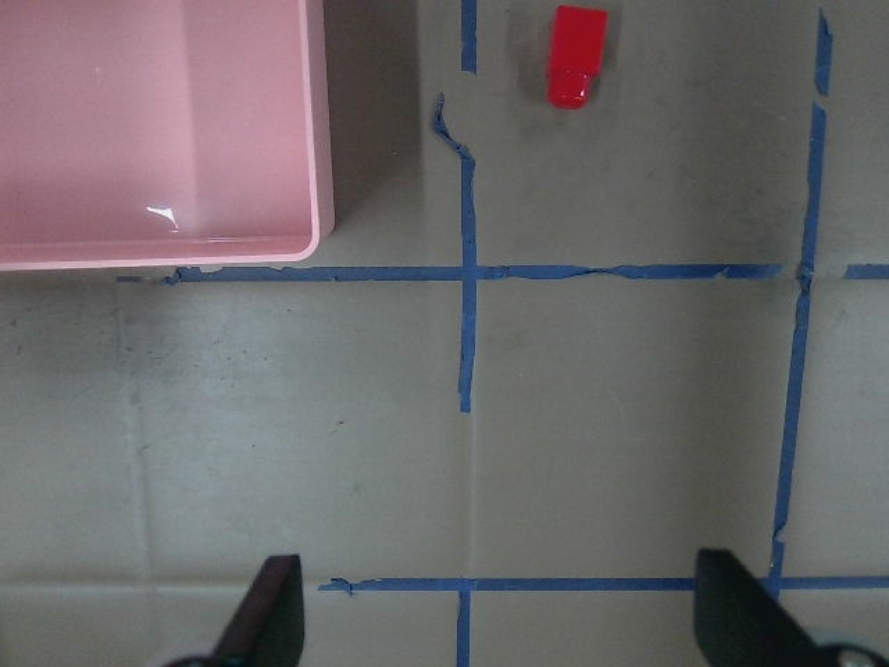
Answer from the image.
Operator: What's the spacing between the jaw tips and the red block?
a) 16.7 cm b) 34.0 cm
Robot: b) 34.0 cm
